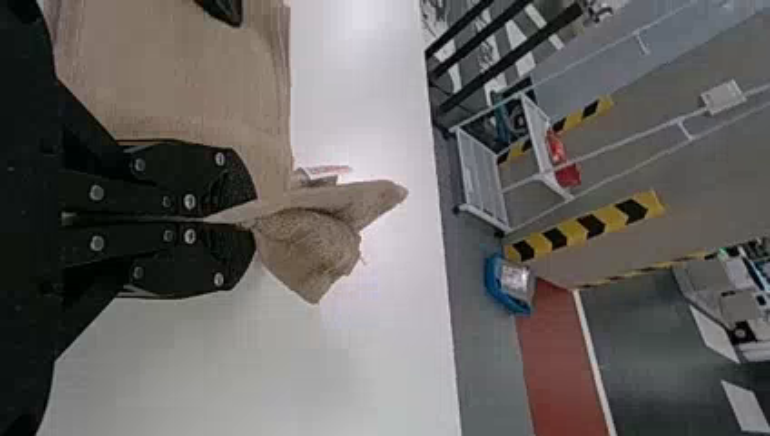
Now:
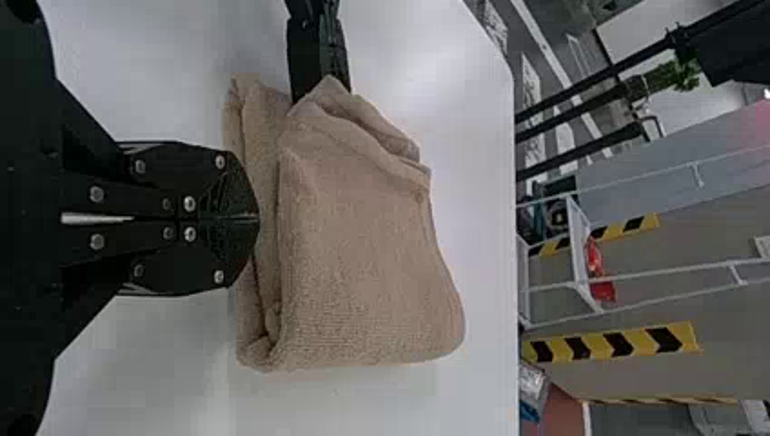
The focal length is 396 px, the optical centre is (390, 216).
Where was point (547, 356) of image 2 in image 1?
[529, 254]
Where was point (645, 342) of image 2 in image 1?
[615, 216]
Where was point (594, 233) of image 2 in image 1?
[555, 126]
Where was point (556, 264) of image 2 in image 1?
[523, 163]
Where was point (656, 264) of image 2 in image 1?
[615, 141]
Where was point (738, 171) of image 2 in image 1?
[680, 32]
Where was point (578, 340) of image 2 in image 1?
[555, 231]
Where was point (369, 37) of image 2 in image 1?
out of view
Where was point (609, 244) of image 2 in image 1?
[570, 133]
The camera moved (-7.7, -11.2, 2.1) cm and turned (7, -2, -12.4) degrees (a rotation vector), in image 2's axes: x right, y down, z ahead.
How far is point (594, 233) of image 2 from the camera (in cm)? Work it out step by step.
Same point in image 1: (555, 126)
Lens distortion: small
With the camera's turn undone = (555, 126) rotated by (-7, 2, 12.4) degrees = (579, 213)
Disparity in y = 213 - 233 = -20 px
Pixels from centre = 213 - 216 = -3 px
Depth = (focal length · move down - pixels from centre · move ahead) / disparity = (396 · (-11.2) - (-3) · 2.1) / (-20) = (-4435.2 - (-6.3)) / (-20) = -4428.9 / (-20) = 221.4 cm
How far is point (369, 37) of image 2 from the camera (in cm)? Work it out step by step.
Same point in image 1: out of view, so can't triangulate
Depth ≈ 43.8 cm
